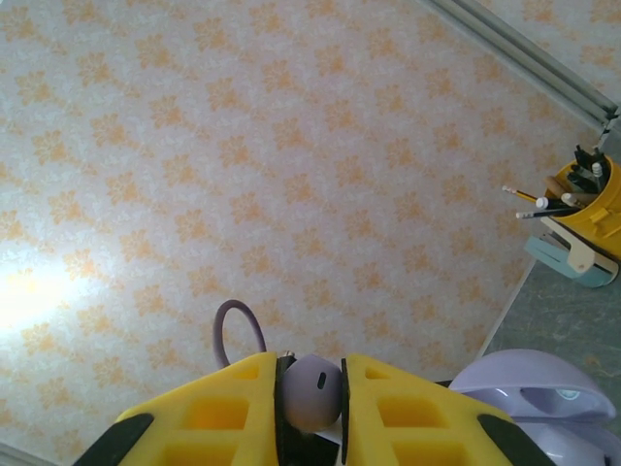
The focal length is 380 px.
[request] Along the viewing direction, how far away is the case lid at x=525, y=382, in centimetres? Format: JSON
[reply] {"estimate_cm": 11.2}
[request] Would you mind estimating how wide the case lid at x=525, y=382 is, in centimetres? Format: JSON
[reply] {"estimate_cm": 2.0}
